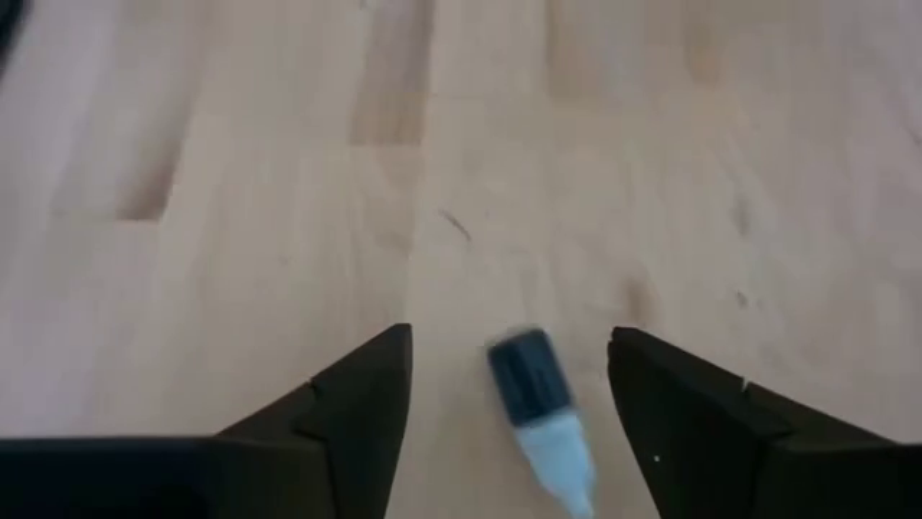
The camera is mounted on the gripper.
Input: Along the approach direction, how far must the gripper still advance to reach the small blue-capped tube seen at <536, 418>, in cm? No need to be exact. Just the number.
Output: 1
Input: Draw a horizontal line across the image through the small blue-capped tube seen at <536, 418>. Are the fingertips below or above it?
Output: above
